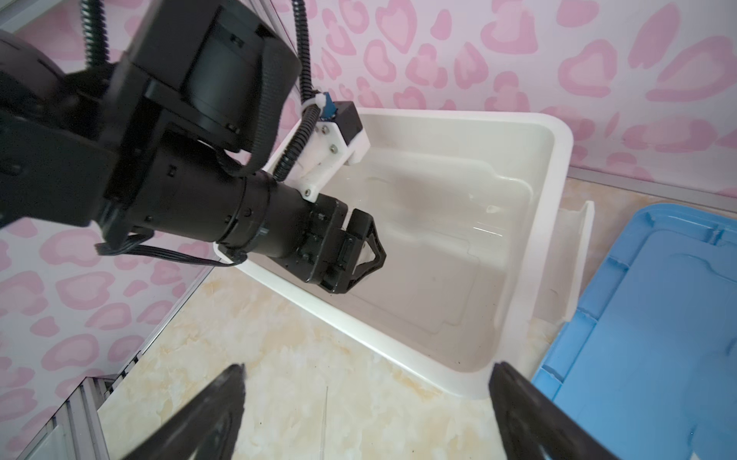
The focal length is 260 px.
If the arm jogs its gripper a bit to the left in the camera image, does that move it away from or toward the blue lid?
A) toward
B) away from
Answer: B
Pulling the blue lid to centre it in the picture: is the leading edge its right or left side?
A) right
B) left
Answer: B
